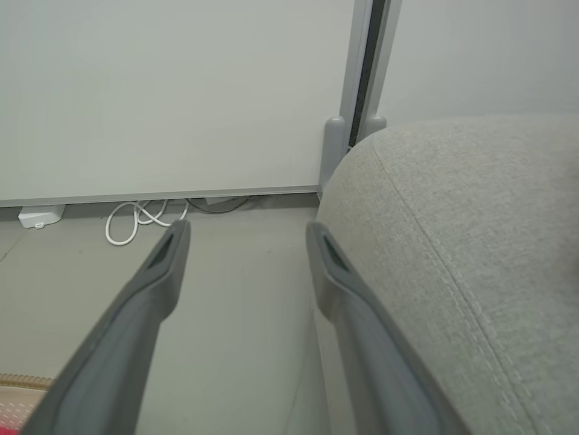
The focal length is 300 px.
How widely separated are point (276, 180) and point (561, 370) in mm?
586

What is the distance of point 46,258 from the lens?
58.2 cm

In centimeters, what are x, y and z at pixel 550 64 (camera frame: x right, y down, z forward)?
(48.6, -28.4, 58.0)

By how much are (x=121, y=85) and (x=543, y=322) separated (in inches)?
24.44

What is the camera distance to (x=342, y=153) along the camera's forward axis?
2.143 feet

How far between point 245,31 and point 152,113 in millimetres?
227

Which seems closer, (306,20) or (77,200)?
(306,20)

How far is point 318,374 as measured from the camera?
0.45 meters

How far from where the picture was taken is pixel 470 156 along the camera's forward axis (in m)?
0.24

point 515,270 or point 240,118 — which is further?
point 240,118

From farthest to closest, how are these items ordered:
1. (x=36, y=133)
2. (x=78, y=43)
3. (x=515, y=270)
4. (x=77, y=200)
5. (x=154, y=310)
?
(x=77, y=200)
(x=36, y=133)
(x=78, y=43)
(x=515, y=270)
(x=154, y=310)

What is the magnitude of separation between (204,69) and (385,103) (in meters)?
0.35

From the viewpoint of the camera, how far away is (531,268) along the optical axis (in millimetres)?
161

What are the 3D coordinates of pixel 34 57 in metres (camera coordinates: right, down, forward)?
(-0.441, -0.280, 0.445)

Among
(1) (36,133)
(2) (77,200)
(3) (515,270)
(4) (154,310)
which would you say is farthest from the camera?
(2) (77,200)

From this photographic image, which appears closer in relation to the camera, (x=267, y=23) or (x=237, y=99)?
(x=267, y=23)

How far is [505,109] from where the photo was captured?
630 millimetres

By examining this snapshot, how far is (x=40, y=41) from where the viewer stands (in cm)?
43.1

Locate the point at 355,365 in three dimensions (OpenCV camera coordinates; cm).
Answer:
(1.4, 3.2, 6.7)

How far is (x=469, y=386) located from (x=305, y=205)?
2.086ft

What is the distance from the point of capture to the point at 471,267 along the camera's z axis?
0.17 metres

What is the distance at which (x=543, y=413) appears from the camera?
0.392 ft

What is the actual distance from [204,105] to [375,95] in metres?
0.33
